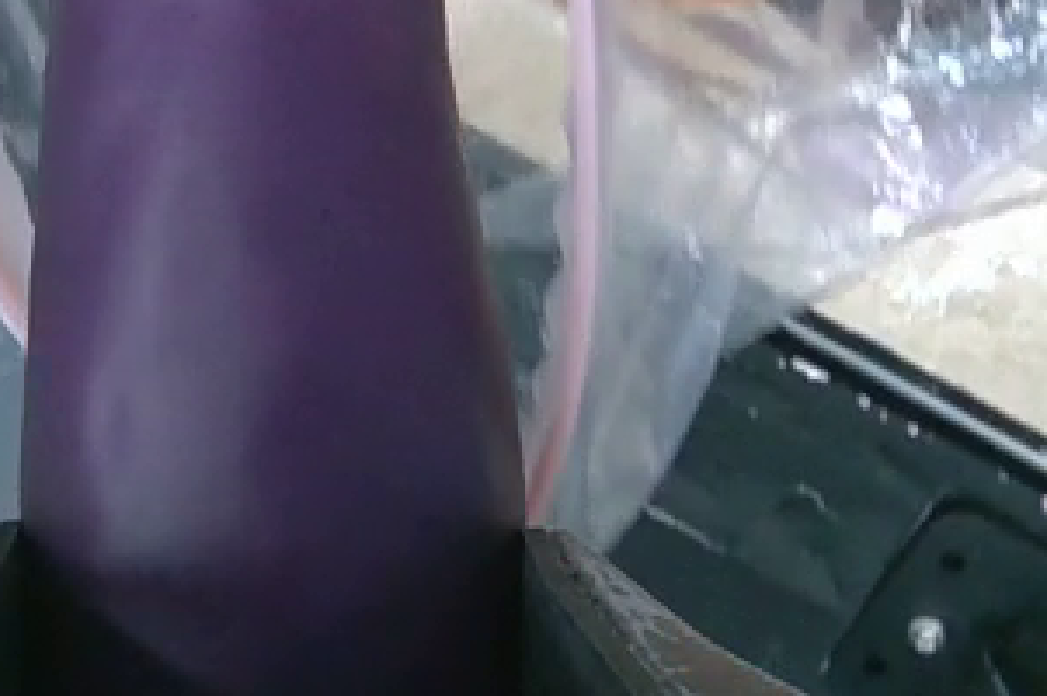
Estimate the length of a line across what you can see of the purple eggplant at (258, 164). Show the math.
True size: about 3.9 cm
Endpoints: (44, 168), (461, 161)
Apparent size = sqrt((461 - 44)^2 + (168 - 161)^2) = 417 px
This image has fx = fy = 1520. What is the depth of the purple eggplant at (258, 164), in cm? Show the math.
Depth = focal length * true size / apparent size = 1520 * 3.9 / 417 = 14.2 cm
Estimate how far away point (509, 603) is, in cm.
13.9
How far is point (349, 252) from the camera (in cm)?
13.5
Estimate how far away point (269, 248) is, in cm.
13.4
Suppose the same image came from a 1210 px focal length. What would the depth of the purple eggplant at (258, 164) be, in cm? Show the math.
Depth = focal length * true size / apparent size = 1210 * 3.9 / 417 = 11.3 cm
